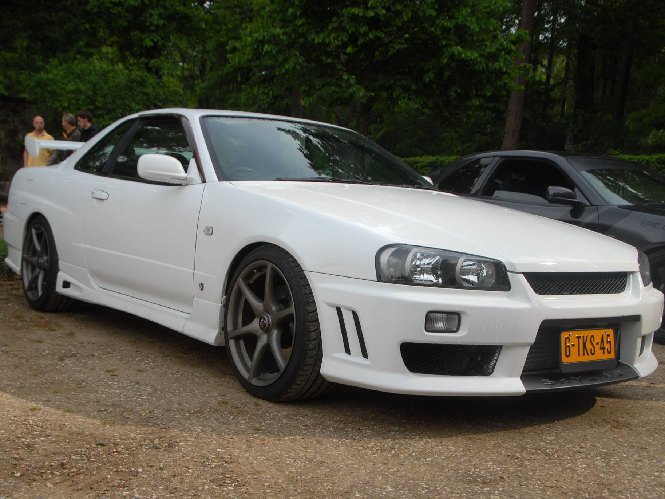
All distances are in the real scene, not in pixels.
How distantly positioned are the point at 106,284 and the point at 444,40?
34.9 ft

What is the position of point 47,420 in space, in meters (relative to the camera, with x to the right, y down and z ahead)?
(-1.18, 0.71, 3.02)

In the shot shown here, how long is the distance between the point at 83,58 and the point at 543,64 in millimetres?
22117

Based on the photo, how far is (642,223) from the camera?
5.33 metres

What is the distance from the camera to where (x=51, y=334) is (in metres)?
4.64

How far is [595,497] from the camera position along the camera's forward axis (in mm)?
2460

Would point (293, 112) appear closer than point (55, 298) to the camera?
No

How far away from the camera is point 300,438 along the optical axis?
294cm

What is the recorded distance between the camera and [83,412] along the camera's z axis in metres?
3.15

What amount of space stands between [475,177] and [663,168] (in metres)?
9.50

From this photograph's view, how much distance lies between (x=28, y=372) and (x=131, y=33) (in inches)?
820

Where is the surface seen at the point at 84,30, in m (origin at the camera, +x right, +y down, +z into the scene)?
(-7.78, -6.85, 22.77)

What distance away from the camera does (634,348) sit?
11.2 ft

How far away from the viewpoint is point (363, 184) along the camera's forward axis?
4.22 m

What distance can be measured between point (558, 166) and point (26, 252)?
14.0 feet

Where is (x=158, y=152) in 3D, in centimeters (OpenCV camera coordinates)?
(-110, -61, 458)

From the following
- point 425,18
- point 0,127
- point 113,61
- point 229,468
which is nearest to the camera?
point 229,468

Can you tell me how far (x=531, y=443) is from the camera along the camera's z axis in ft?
9.83

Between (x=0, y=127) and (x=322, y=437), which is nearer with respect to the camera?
(x=322, y=437)

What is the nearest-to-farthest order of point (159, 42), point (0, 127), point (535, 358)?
point (535, 358), point (0, 127), point (159, 42)

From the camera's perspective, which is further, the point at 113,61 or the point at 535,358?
the point at 113,61

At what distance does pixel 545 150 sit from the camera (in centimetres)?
624

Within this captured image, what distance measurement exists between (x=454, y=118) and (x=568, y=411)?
506 inches
